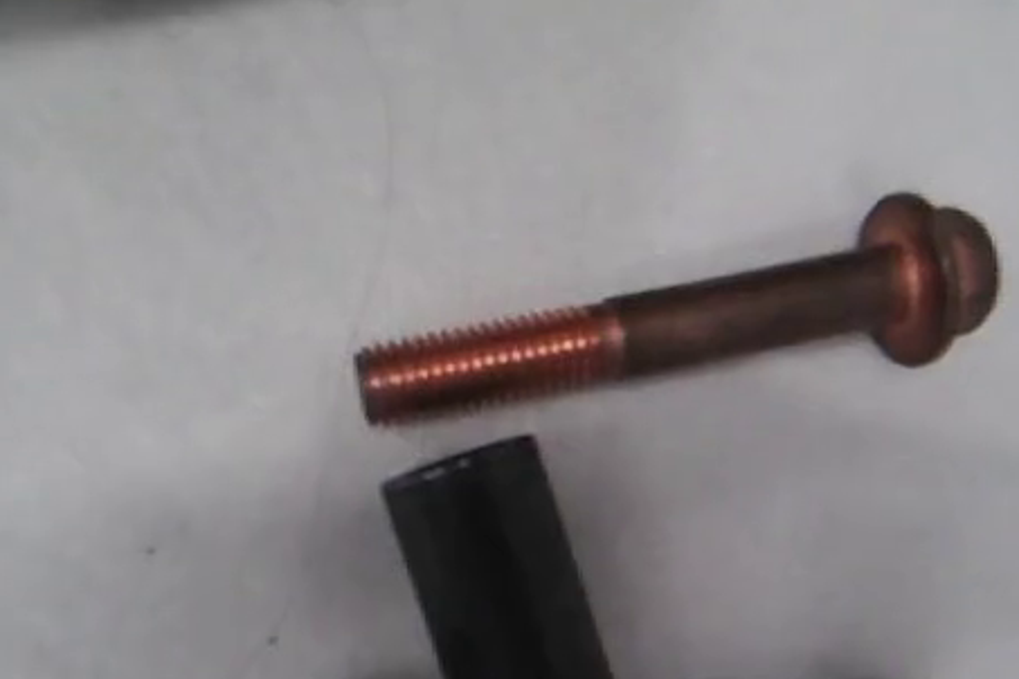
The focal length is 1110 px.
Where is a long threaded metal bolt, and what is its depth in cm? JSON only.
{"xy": [914, 286], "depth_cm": 13.4}
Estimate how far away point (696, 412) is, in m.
0.143
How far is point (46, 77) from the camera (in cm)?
12.5
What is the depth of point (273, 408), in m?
0.130
